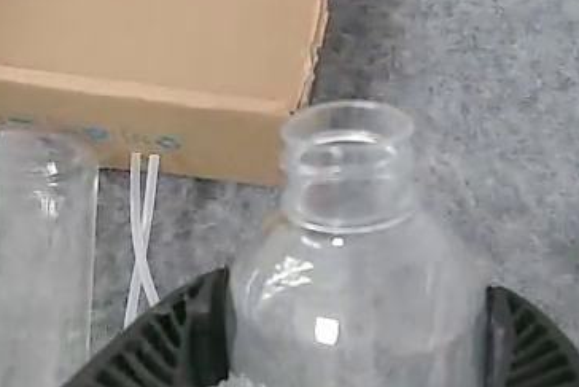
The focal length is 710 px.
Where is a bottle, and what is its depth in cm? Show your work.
Pixel: (357, 344)
Opposite edges: (233, 334), (481, 334)
Apparent size = 481 - 233 = 248 px
True size ~ 4.3 cm
Depth = focal length * true size / apparent size = 710 * 4.3 / 248 = 12.3 cm
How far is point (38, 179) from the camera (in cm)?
25.0
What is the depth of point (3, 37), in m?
0.271
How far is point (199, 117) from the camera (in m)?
0.208
